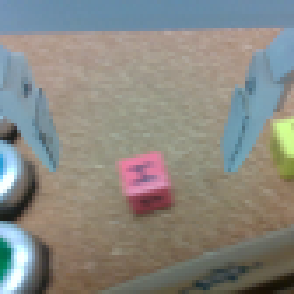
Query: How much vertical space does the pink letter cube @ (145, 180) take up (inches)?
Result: It's 1.4in tall.
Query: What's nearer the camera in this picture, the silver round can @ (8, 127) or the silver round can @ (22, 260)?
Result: The silver round can @ (22, 260), by the look of it.
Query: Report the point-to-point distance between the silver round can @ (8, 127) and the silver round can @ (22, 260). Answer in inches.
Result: About 5.5in apart.
